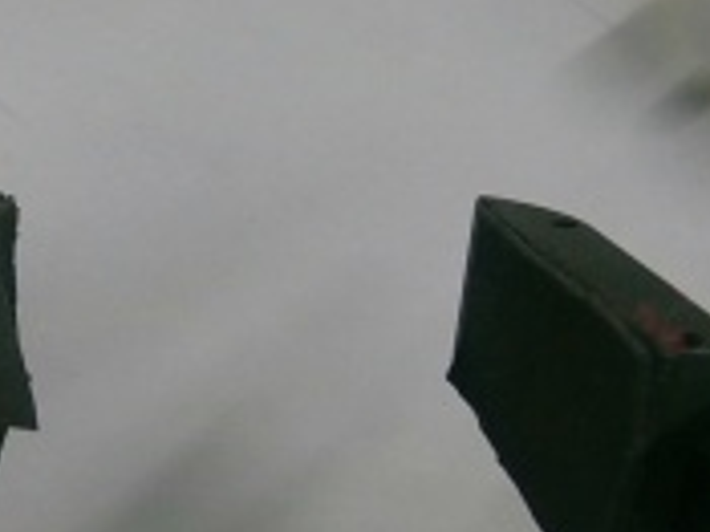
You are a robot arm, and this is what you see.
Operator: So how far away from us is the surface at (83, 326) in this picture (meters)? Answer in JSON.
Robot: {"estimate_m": 0.142}
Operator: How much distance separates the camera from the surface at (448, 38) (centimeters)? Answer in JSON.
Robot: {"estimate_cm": 20.2}
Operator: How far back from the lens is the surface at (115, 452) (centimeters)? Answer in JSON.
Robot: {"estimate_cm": 13.2}
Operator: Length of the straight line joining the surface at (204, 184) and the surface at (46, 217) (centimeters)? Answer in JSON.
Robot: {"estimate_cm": 3.0}
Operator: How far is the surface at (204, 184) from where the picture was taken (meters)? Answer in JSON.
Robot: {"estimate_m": 0.164}
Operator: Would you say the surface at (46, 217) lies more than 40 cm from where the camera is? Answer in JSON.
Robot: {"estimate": false}
